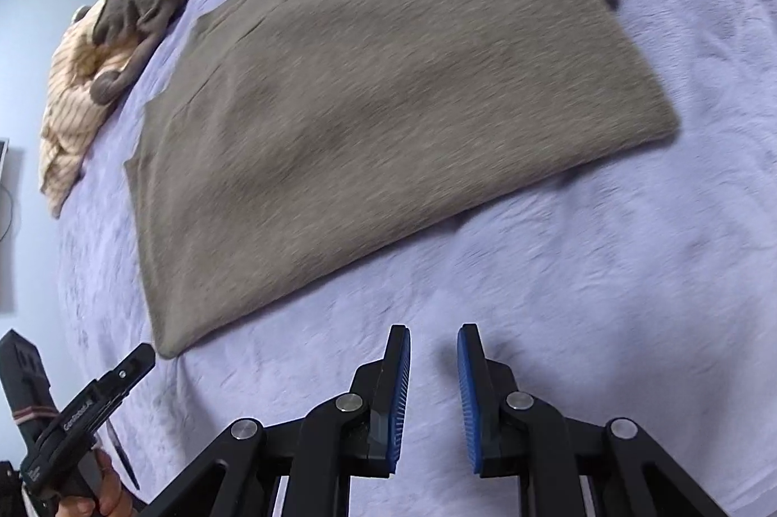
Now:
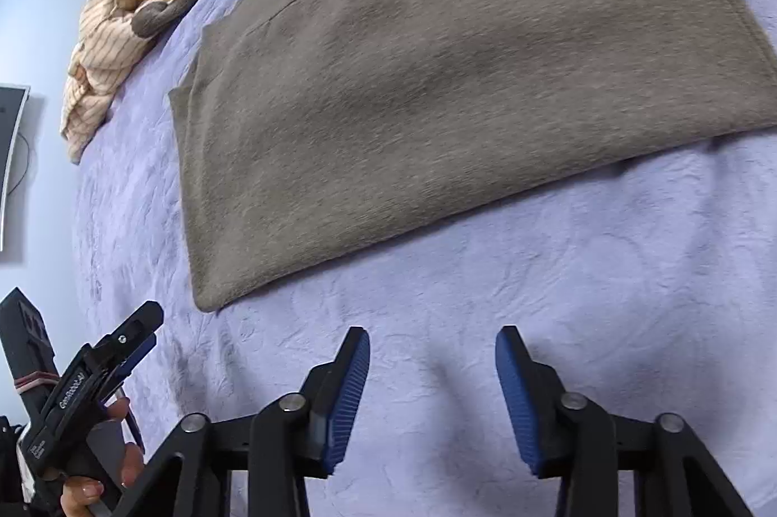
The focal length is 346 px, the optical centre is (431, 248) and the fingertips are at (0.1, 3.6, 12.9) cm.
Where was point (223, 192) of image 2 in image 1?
[168, 258]
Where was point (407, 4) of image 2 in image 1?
[279, 87]
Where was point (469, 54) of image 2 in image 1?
[322, 132]
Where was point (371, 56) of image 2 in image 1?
[252, 142]
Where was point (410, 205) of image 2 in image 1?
[284, 273]
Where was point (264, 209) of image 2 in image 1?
[196, 274]
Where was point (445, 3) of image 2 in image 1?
[306, 83]
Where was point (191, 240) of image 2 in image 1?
[149, 299]
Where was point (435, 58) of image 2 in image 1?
[296, 140]
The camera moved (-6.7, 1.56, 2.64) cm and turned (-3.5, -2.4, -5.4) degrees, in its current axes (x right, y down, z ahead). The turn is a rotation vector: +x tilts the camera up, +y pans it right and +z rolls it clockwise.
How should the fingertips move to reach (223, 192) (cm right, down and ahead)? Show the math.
Match in image 1: (168, 258)
Lens distortion: too large to triangulate
Depth ≈ 22.7 cm
Right of the camera ≈ -15.8 cm
Down from the camera ≈ -4.3 cm
From the fingertips = (right, down, depth) - fingertips = (-15.8, -4.3, 22.7) - (0.1, 3.6, 12.9) = (-15.9, -7.9, 9.8) cm
Between the fingers? no
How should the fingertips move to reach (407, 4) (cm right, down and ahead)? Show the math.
Match in image 1: (279, 87)
Lens distortion: too large to triangulate
Depth ≈ 16.1 cm
Right of the camera ≈ -1.4 cm
Down from the camera ≈ -14.0 cm
From the fingertips = (right, down, depth) - fingertips = (-1.4, -14.0, 16.1) - (0.1, 3.6, 12.9) = (-1.5, -17.6, 3.2) cm
Between the fingers? no
